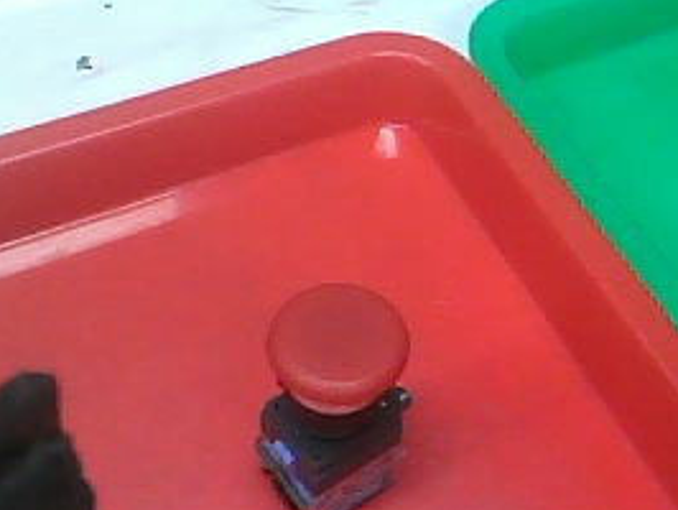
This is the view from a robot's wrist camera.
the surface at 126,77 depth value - 51 centimeters
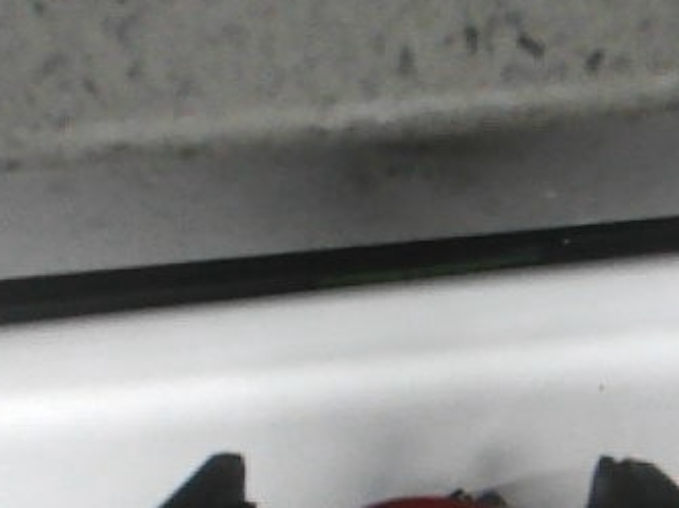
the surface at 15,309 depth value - 20 centimeters
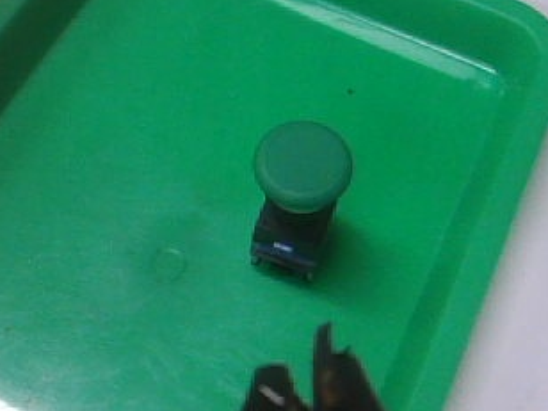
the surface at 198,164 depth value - 41 centimeters
